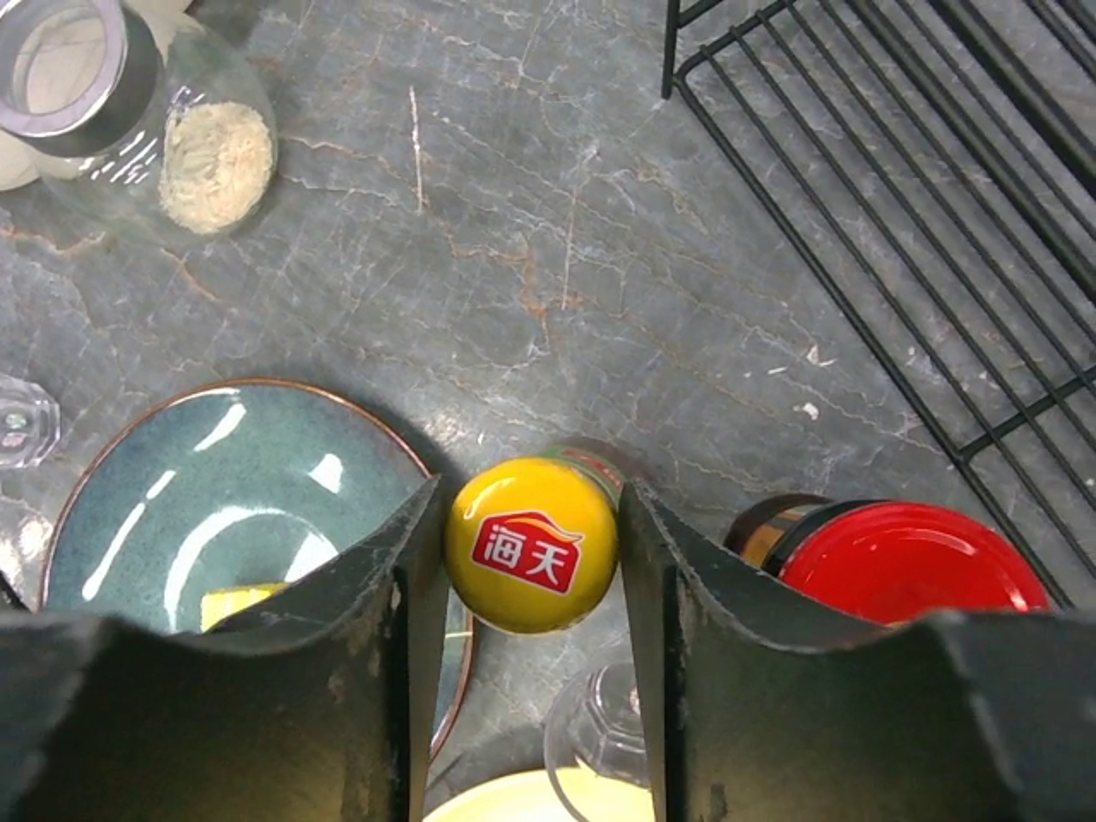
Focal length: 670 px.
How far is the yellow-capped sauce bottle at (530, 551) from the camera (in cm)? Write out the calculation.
True span ≈ 3.4 cm
Opposite edges: (522, 633), (540, 454)
Apparent span = √((540 - 522)² + (633 - 454)²) = 180 px
Distance from the camera = focal length · true span / apparent span = 670 · 3.4 / 180 = 12.7 cm
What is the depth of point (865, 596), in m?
0.164
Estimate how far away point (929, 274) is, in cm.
29.9
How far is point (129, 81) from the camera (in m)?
0.254
